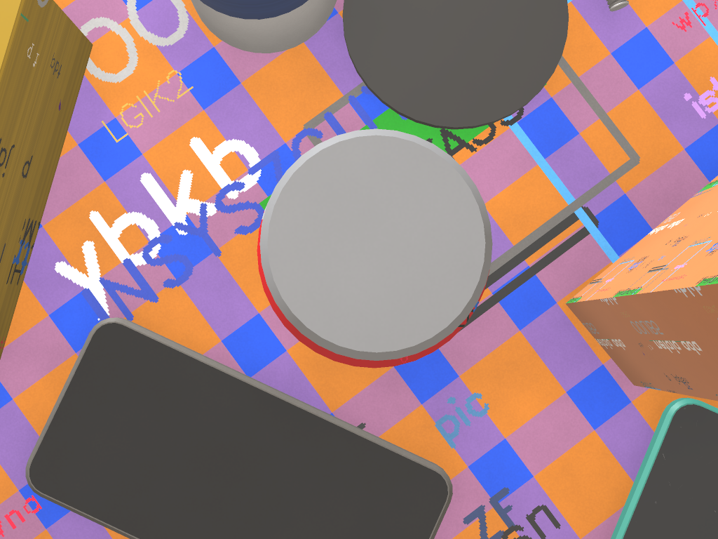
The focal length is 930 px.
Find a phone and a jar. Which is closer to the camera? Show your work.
Phone: at (218, 453), depth: about 34.8 cm
Jar: at (374, 248), depth: about 22.1 cm
Compare the depths: 22.1 < 34.8
Answer: jar
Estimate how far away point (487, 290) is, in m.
0.36
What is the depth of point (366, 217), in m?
0.22
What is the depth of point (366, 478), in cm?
34.8
